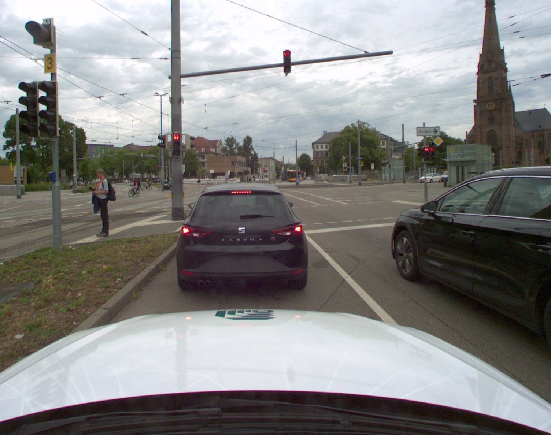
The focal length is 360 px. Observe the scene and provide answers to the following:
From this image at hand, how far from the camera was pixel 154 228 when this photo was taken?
1067 centimetres

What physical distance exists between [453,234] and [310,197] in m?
23.2

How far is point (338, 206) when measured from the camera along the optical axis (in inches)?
766

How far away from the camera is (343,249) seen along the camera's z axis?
25.3 feet

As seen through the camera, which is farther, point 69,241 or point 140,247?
point 69,241

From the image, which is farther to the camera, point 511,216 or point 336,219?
point 336,219

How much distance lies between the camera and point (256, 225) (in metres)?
4.38

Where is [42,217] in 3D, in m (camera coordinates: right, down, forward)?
(-10.85, 0.03, 15.54)

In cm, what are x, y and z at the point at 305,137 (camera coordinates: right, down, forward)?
(291, -820, 3614)

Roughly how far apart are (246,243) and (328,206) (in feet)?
50.8

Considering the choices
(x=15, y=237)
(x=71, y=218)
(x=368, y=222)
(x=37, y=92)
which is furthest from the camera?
(x=71, y=218)

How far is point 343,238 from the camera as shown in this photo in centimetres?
904

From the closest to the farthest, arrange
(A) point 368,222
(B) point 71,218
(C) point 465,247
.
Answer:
(C) point 465,247, (A) point 368,222, (B) point 71,218

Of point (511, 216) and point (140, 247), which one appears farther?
point (140, 247)

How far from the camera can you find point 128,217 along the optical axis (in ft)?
48.8

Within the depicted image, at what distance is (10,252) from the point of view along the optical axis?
7.61 metres

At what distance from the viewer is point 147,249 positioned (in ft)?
22.9

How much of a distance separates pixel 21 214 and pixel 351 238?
17.6 metres

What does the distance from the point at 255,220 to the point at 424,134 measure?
18612mm

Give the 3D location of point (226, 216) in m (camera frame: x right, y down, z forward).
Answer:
(-0.64, -0.02, 4.41)

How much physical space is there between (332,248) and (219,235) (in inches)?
156

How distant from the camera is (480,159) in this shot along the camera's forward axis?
3657 centimetres

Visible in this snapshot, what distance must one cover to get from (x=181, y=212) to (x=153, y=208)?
7.26 m
